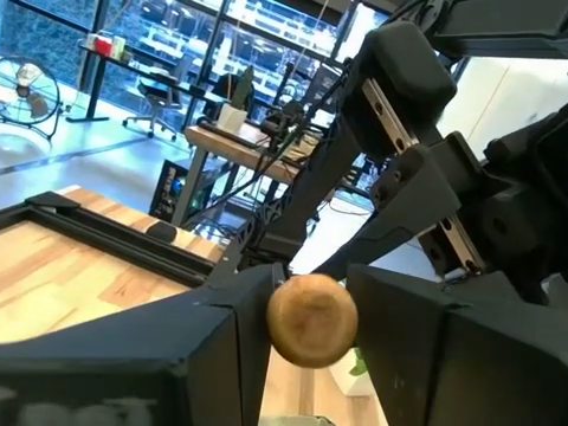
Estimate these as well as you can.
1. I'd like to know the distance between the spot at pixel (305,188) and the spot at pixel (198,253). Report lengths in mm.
Roughly 259 mm.
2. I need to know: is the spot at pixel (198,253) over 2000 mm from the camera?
no
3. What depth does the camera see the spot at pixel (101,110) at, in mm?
Looks like 4701 mm.
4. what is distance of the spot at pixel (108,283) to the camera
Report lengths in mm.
538 mm from the camera.
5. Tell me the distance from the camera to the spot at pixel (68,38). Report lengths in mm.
It's roughly 4464 mm from the lens.
